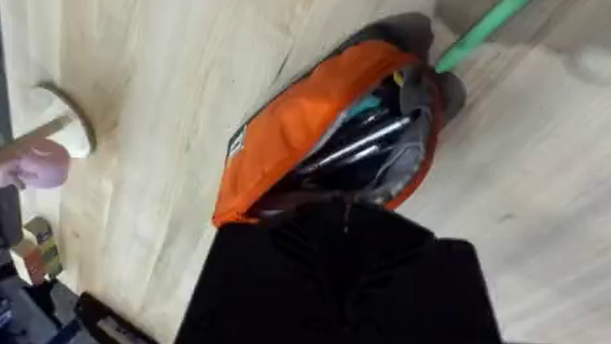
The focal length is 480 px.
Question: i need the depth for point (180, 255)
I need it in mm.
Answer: ~673 mm

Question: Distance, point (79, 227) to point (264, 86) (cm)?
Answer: ~51.4 cm

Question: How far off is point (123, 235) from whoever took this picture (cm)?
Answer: ~71.4 cm

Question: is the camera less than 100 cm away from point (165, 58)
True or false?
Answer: true

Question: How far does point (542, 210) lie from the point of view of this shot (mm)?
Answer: ~349 mm

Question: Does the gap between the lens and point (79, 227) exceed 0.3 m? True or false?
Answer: true

